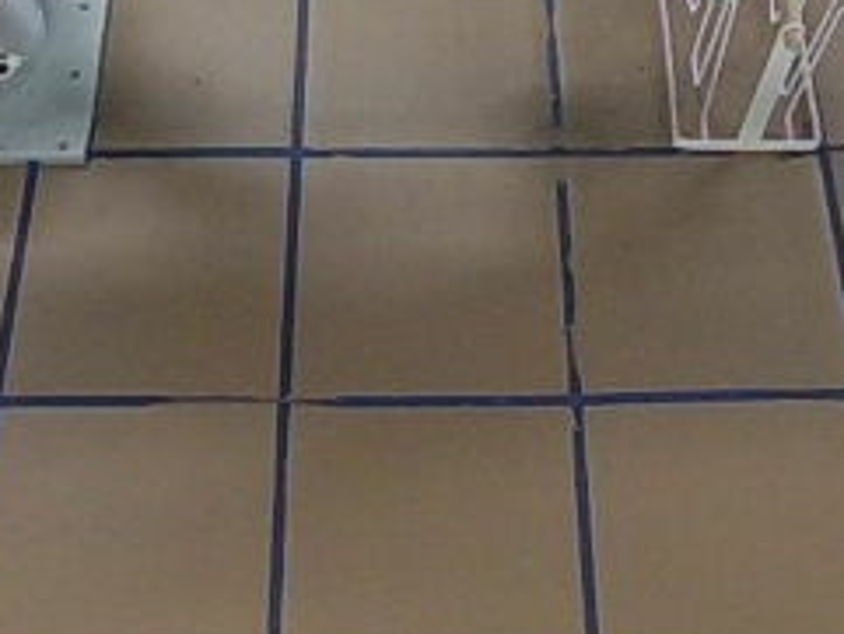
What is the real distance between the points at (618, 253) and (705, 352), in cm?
11.4
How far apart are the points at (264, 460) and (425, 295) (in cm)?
19.6
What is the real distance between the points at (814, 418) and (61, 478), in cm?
60.9
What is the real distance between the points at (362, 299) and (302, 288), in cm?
5.3
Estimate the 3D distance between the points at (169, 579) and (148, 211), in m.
0.33
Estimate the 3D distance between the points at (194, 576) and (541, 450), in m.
0.29
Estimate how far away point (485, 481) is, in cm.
102.9
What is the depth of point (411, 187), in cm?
115.8
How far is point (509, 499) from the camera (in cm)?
102.1
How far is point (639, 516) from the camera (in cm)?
101.0
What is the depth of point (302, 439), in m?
1.05
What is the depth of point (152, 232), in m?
1.14
